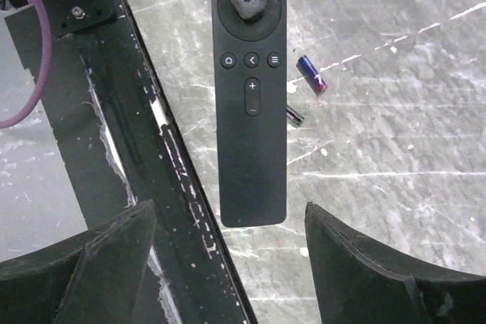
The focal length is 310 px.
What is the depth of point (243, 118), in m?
0.163
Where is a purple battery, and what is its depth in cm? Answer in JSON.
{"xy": [305, 63], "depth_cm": 33.3}
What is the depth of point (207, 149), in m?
0.332
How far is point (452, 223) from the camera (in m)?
0.325
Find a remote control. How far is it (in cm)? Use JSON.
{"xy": [248, 21], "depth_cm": 15.2}
